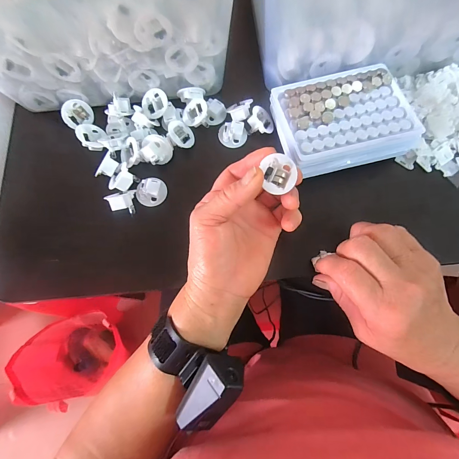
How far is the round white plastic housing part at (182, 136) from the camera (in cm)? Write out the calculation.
Edge pixels: (180, 120), (180, 148)
Real span ≈ 3.2 cm
Apparent span = 148 − 120 = 28 px
Focal length ≈ 270 px
Depth = focal length × real span ÷ apparent span = 270 × 3.2 ÷ 28 = 30.9 cm
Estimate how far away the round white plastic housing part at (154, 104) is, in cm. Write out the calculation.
Edge pixels: (154, 88), (154, 120)
Real span ≈ 3.8 cm
Apparent span = 120 − 88 = 32 px
Depth = focal length × real span ÷ apparent span = 270 × 3.8 ÷ 32 = 32.1 cm
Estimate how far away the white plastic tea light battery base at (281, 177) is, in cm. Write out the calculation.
Edge pixels: (278, 153), (278, 195)
Real span ≈ 3.6 cm
Apparent span = 195 − 153 = 42 px
Depth = focal length × real span ÷ apparent span = 270 × 3.6 ÷ 42 = 23.1 cm
